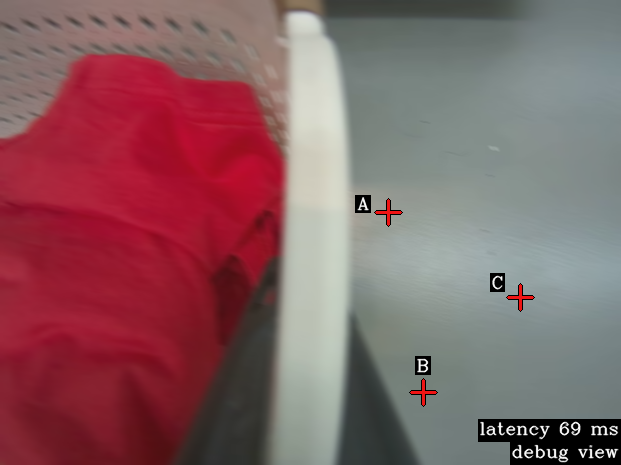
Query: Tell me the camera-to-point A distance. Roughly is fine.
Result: 23 cm or so.
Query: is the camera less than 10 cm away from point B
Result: Nope.
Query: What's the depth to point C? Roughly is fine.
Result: Maybe 21 cm.
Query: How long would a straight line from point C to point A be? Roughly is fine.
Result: Roughly 10 cm.
